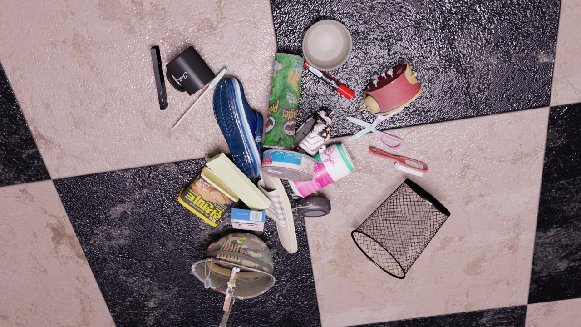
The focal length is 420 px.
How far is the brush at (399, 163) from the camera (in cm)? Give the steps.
Edge pixels: (369, 151), (427, 169)
True span across the view: about 16.4 cm
Apparent span = sqrt((427 - 369)^2 + (169 - 151)^2) = 61 px
Depth = focal length * true span / apparent span = 420 * 16.4 / 61 = 112.9 cm
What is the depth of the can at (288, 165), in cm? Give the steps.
Edge pixels: (262, 161), (314, 169)
True span across the view: about 12.7 cm
Apparent span = sqrt((314 - 262)^2 + (169 - 161)^2) = 53 px
Depth = focal length * true span / apparent span = 420 * 12.7 / 53 = 100.6 cm
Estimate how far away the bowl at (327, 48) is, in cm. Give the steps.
Edge pixels: (327, 19), (327, 71)
True span across the view: about 12.2 cm
Apparent span = 71 - 19 = 52 px
Depth = focal length * true span / apparent span = 420 * 12.2 / 52 = 98.5 cm
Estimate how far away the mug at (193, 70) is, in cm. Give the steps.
Edge pixels: (176, 56), (201, 88)
True span across the view: about 9.7 cm
Apparent span = sqrt((201 - 176)^2 + (88 - 56)^2) = 41 px
Depth = focal length * true span / apparent span = 420 * 9.7 / 41 = 99.4 cm
